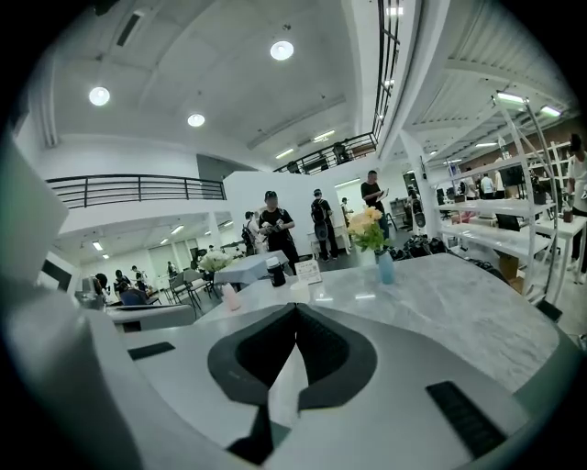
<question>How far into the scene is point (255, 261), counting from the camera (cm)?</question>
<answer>164.5 centimetres</answer>
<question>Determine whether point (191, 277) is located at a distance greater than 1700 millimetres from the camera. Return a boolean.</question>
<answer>true</answer>
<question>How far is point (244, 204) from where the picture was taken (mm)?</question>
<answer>4308 millimetres</answer>
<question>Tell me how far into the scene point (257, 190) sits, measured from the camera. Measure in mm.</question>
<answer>4122 millimetres</answer>
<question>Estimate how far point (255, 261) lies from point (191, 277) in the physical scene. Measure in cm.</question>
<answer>199.2 centimetres</answer>
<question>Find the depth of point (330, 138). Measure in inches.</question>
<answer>198.3 inches</answer>
